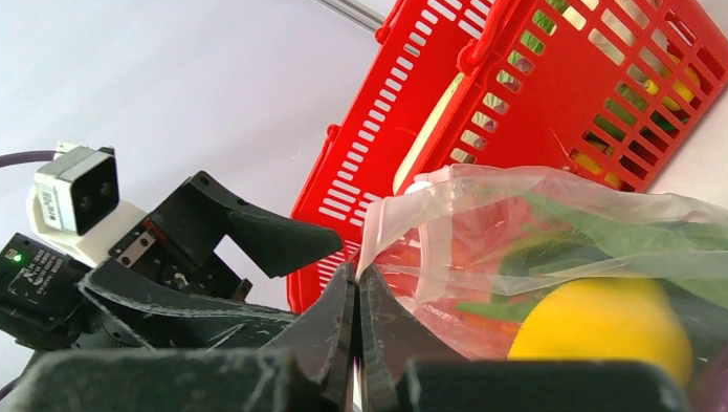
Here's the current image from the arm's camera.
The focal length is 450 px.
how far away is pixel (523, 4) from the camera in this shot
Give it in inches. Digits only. 12.1
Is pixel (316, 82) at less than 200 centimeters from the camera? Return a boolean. True
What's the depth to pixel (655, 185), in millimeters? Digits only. 420
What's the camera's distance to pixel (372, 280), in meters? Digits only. 0.121
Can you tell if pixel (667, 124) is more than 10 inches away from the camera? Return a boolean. True
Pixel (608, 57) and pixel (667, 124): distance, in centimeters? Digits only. 10.4
